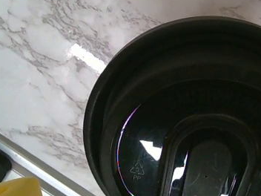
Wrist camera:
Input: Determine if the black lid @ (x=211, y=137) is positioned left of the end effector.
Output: no
